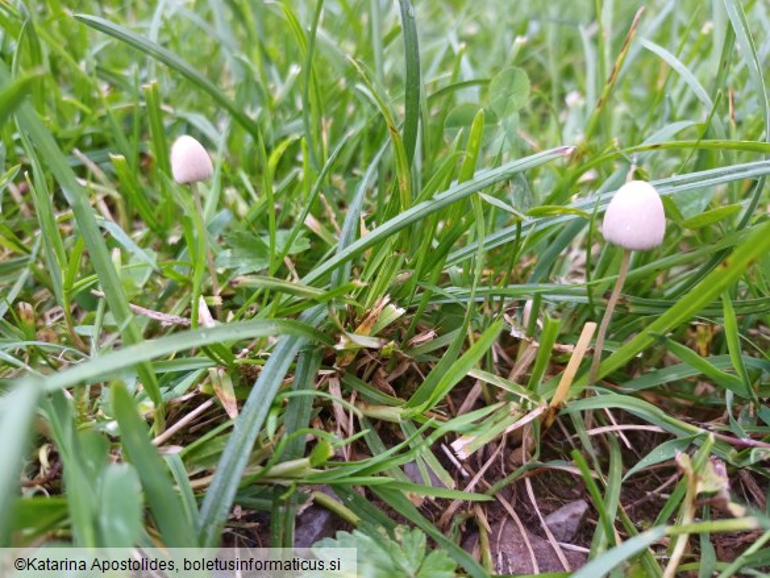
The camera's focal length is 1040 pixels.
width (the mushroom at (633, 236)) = 1.2 centimeters
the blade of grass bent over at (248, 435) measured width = 0.5 centimeters
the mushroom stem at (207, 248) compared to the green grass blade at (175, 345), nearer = the green grass blade
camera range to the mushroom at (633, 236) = 22.5 centimeters
